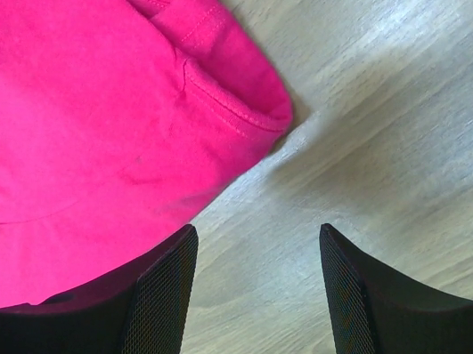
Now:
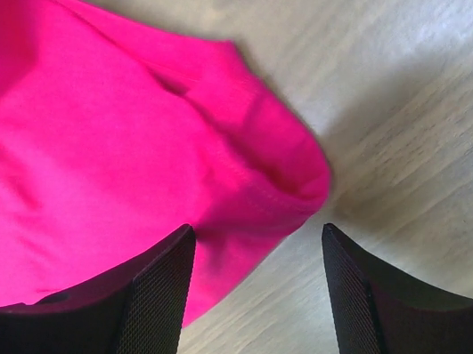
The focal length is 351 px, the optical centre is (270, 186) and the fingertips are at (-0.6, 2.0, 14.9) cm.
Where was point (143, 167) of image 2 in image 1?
[107, 91]
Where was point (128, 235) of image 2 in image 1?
[90, 163]
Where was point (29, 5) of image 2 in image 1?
out of view
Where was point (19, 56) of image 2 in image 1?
out of view
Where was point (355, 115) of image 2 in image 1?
[314, 48]
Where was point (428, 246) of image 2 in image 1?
[369, 171]
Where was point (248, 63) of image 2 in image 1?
out of view
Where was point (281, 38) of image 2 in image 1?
out of view
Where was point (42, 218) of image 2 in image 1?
out of view
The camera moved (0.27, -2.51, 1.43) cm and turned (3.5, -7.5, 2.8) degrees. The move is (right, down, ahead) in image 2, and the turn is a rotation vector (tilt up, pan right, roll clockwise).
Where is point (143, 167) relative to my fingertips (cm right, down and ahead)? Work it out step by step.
In image 1: (107, 91)
Lens distortion: small
Without the rotation = (107, 91) rotated by (-3.5, 7.5, -2.8) degrees = (158, 124)
Shift in y = 124 - 167 = -43 px
Pixels from centre = 124 - 186 = -62 px
Depth = (focal length × move down - pixels from centre × move ahead) / shift = (351 × (-2.51) - (-62) × 1.43) / (-43) = (-881.01 - (-88.66)) / (-43) = -792.35 / (-43) = 18.4 cm
Right of the camera = (x - centre x) × depth / focal length = (143 - 270) × 18.4 / 351 = -6.7 cm
Down from the camera = (y - centre y) × depth / focal length = (167 - 186) × 18.4 / 351 = -1.0 cm
From the fingertips = (right, down, depth) - fingertips = (-6.7, -1.0, 18.4) - (-0.6, 2.0, 14.9) = (-6.1, -3.0, 3.5) cm
Between the fingers? no
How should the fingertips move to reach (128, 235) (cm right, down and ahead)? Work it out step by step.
In image 1: (90, 163)
Lens distortion: small
Without the rotation = (90, 163) rotated by (-3.5, 7.5, -2.8) degrees = (145, 192)
Shift in y = 192 - 235 = -43 px
Pixels from centre = 192 - 186 = 6 px
Depth = (focal length × move down - pixels from centre × move ahead) / shift = (351 × (-2.51) - 6 × 1.43) / (-43) = (-881.01 - 8.58) / (-43) = -889.59 / (-43) = 20.7 cm
Right of the camera = (x - centre x) × depth / focal length = (128 - 270) × 20.7 / 351 = -8.4 cm
Down from the camera = (y - centre y) × depth / focal length = (235 - 186) × 20.7 / 351 = 2.9 cm
From the fingertips = (right, down, depth) - fingertips = (-8.4, 2.9, 20.7) - (-0.6, 2.0, 14.9) = (-7.8, 0.9, 5.8) cm
Between the fingers? no
